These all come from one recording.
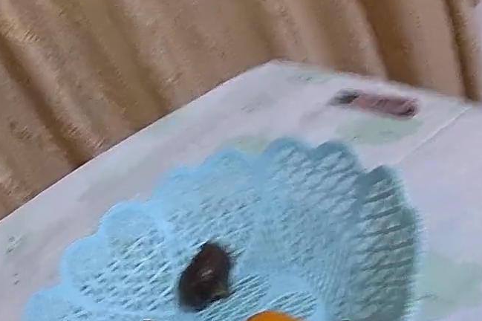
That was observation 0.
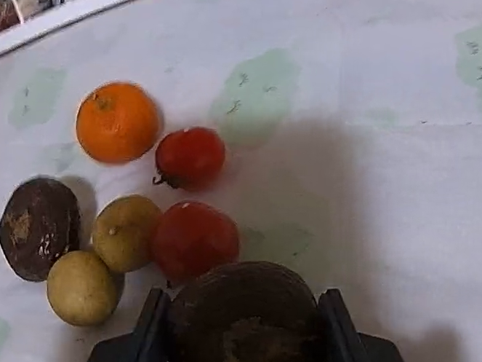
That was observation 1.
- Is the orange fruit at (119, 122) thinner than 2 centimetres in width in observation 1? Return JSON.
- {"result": false}
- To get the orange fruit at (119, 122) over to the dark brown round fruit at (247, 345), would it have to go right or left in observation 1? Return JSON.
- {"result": "right"}
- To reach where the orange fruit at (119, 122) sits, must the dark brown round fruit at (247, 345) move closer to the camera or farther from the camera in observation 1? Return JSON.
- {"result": "farther"}
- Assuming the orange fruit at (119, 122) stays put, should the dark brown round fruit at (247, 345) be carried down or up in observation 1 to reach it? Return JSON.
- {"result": "up"}
